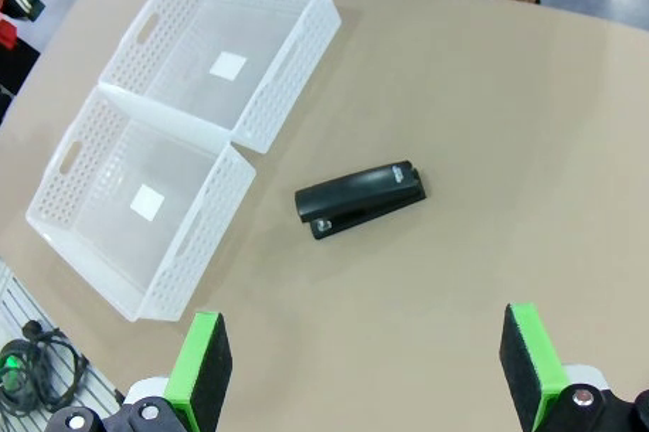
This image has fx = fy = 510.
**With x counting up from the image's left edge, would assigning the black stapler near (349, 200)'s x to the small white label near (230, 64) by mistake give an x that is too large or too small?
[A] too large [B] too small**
A

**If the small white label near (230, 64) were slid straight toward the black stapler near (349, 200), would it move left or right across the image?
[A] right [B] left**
A

